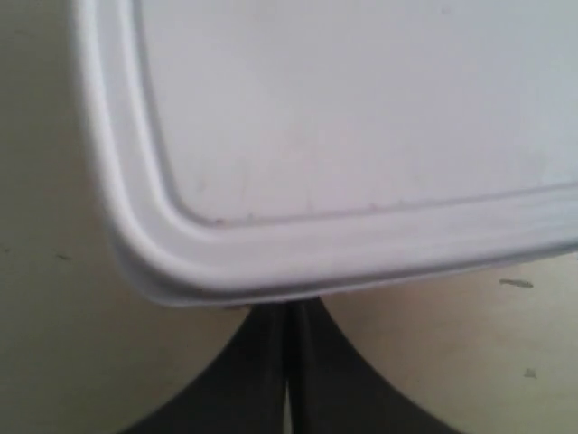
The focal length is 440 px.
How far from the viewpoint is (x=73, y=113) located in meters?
0.16

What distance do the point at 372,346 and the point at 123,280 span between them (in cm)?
9.0

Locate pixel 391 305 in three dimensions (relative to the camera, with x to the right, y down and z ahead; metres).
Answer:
(0.038, 0.040, 0.164)

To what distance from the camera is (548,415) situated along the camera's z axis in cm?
16.3

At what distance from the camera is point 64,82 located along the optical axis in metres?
0.17

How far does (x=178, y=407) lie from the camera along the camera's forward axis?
6.3 centimetres

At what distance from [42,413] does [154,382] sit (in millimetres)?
34

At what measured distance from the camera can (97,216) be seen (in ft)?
0.51

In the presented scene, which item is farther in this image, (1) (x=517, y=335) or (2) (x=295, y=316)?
(1) (x=517, y=335)

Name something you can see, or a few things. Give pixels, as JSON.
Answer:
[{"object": "white container", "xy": [361, 136]}]

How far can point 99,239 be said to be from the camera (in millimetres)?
154

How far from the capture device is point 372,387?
0.07 metres

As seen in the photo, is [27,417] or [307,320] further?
[27,417]

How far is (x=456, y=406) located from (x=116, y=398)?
0.12 meters

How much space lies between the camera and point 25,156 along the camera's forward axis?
15.7 centimetres

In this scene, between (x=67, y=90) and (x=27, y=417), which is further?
(x=67, y=90)

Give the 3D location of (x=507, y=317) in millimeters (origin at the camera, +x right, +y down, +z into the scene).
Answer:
(83, 46, 169)

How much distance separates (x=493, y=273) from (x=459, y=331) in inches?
1.05
